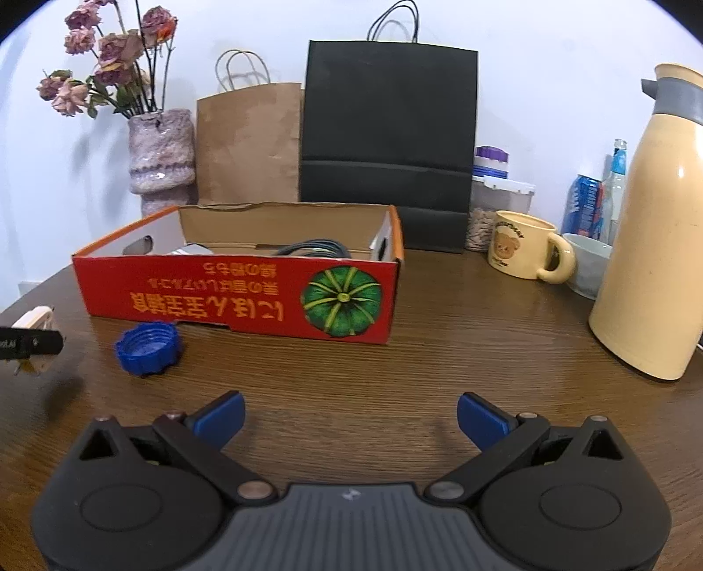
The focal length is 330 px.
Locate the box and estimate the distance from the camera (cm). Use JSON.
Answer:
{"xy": [237, 294], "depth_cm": 24.3}

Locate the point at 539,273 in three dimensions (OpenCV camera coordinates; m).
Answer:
(0.256, -0.060, 0.395)

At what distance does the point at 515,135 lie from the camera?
1.574ft

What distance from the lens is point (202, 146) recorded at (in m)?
0.49

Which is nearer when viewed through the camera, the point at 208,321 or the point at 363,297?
the point at 363,297

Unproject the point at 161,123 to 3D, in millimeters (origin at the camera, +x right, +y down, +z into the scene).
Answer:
(-323, -326, 407)

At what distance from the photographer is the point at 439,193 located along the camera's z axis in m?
0.44

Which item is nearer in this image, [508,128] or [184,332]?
[184,332]

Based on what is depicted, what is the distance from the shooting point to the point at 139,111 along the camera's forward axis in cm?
39.7

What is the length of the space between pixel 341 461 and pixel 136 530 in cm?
13.5

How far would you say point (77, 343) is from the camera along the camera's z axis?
0.23 metres

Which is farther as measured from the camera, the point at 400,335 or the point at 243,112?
the point at 243,112

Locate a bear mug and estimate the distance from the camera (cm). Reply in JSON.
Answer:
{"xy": [523, 244], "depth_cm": 38.5}

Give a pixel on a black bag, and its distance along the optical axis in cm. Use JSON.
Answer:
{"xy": [387, 123], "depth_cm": 40.4}

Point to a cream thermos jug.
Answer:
[655,246]

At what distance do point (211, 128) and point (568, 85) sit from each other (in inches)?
26.87

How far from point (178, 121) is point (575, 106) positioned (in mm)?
739

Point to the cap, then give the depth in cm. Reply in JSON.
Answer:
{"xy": [147, 343], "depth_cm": 22.2}

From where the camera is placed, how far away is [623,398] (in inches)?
7.75

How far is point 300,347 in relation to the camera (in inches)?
9.85

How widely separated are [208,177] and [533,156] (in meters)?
0.60

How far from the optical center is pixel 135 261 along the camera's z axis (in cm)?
23.3
